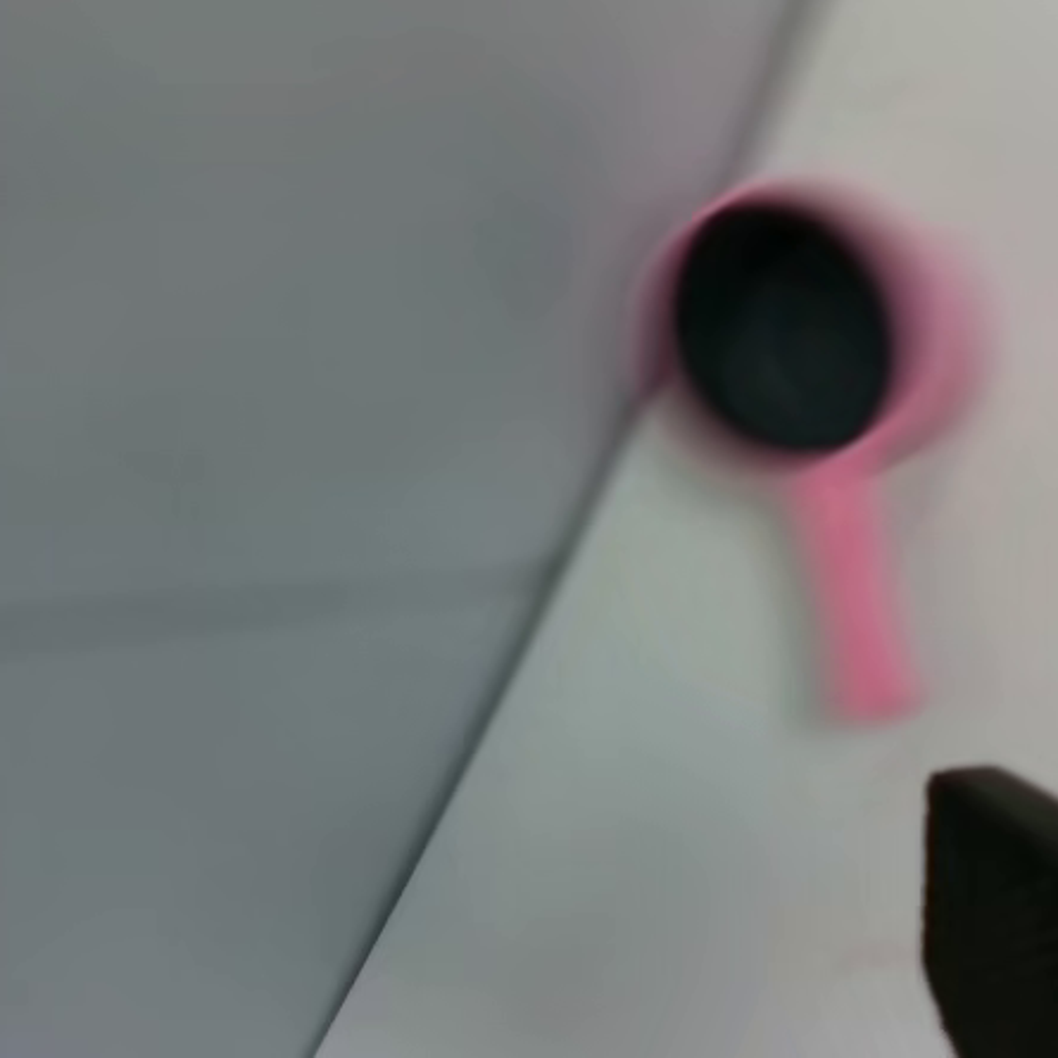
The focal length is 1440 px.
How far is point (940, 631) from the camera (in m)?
0.438
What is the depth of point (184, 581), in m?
0.429
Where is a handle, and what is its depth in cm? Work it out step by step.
Position in the image: (873, 683)
Opposite edges: (829, 469), (878, 719)
Span in pixels = √((878 - 829)² + (719 - 469)²) = 255 px
Physical span ≈ 8.0 cm
Depth = focal length · physical span / span in pixels = 1440 · 8.0 / 255 = 45.2 cm
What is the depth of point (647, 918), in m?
0.518
